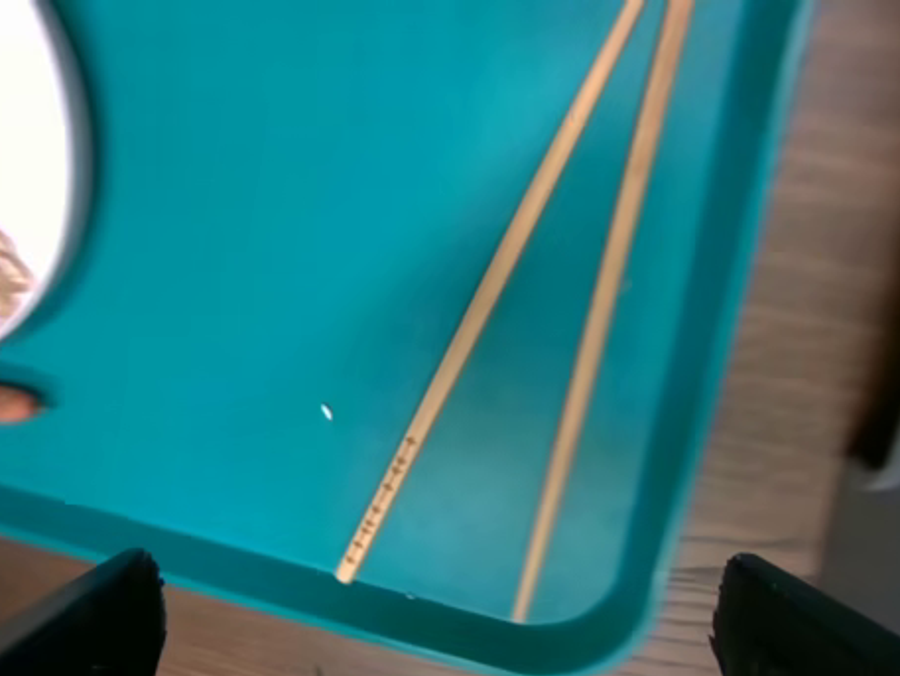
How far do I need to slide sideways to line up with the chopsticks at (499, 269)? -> right 0.020 metres
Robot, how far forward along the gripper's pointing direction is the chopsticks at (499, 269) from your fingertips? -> 0.133 metres
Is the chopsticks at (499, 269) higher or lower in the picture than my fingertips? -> higher
